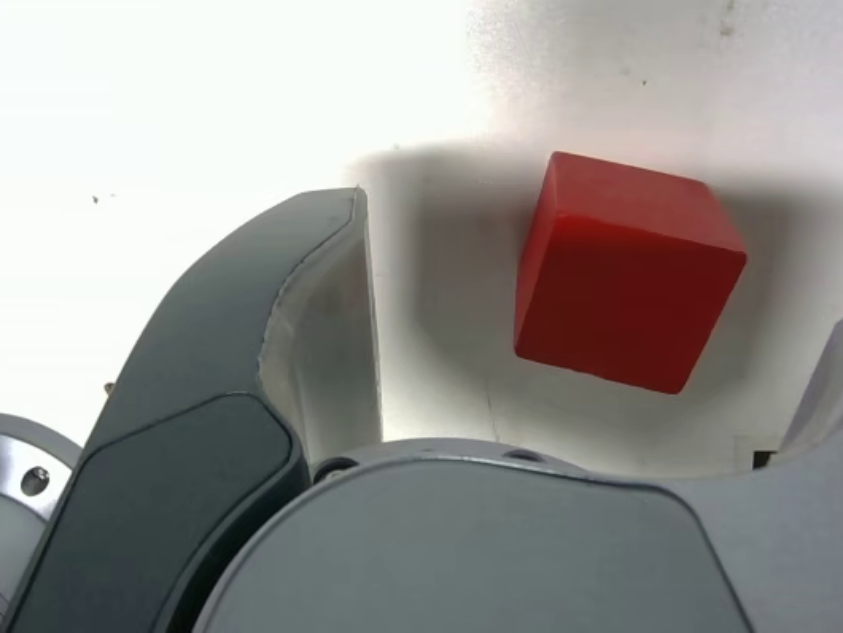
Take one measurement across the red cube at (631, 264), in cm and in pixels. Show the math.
Real size ≈ 5.3 cm
Edge pixels: (602, 377), (655, 172)
Apparent size = √((655 − 602)² + (377 − 172)²) = 212 px
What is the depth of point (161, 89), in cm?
18.4
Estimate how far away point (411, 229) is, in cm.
18.6
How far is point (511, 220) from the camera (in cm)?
17.7
